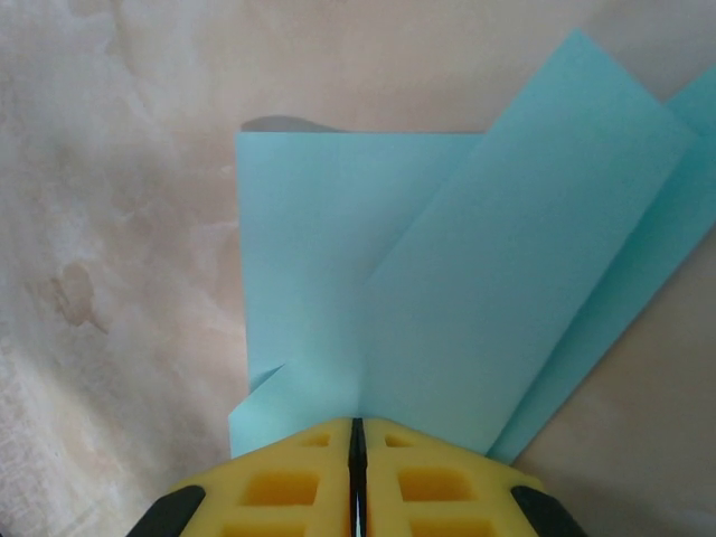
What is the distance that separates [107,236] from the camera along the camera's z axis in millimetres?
144

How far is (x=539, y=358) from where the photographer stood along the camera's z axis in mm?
68

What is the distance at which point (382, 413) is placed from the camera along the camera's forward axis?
0.089m

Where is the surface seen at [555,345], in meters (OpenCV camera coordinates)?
(0.030, 0.011, 0.066)

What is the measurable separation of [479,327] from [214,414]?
9.1cm

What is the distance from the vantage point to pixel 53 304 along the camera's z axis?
190mm

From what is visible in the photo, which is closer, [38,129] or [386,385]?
[386,385]

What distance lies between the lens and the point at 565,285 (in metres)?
0.063

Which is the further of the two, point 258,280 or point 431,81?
point 258,280

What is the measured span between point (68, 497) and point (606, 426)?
11.54 inches

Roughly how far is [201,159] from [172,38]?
0.028 m

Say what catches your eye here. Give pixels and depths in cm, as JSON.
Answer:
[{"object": "sheet", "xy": [448, 280], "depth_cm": 7.4}, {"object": "tabletop", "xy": [112, 168], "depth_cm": 13.2}]

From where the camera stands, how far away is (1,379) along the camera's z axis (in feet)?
0.910

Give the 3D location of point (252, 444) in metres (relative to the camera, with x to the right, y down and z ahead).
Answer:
(-0.029, 0.047, 0.119)

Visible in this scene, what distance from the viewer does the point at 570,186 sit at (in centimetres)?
6.0

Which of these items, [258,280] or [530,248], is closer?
[530,248]

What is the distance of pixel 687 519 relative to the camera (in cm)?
6.0

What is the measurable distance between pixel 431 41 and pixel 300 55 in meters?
0.027
